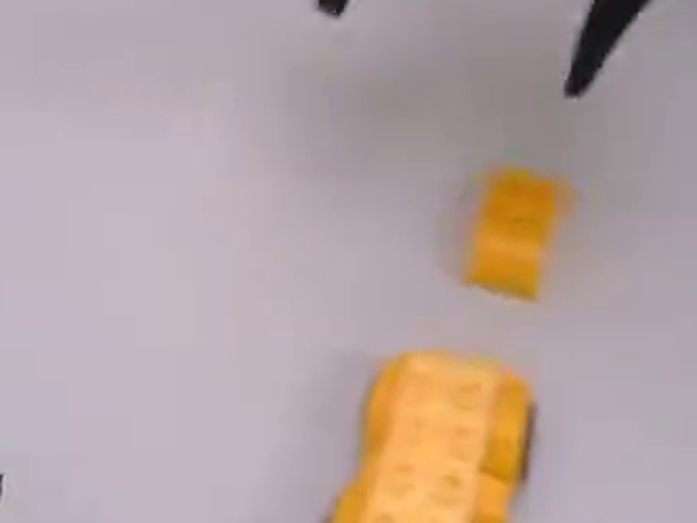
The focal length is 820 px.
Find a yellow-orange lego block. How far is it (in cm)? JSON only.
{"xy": [521, 204], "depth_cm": 34.7}
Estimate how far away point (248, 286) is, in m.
0.362
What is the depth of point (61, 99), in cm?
45.9
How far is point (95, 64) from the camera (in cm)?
47.7
